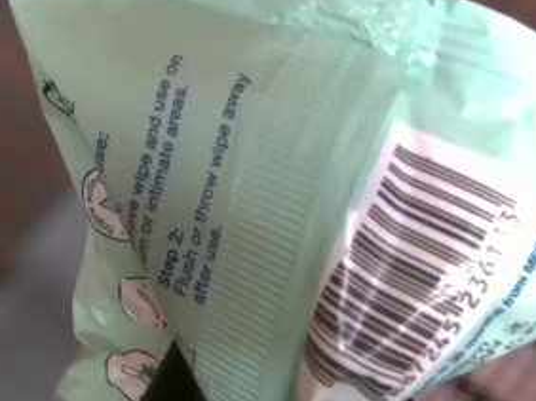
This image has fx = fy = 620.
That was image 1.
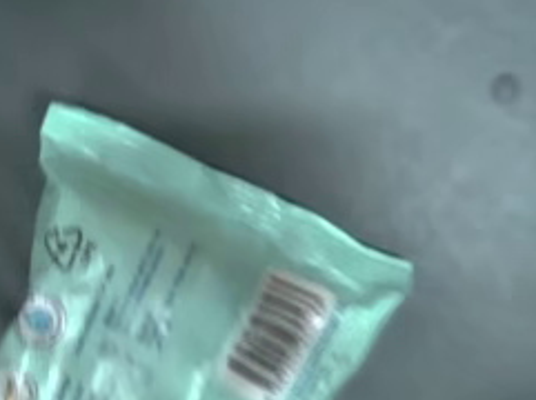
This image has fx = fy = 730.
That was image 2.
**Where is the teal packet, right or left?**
Left

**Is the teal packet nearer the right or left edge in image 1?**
Right

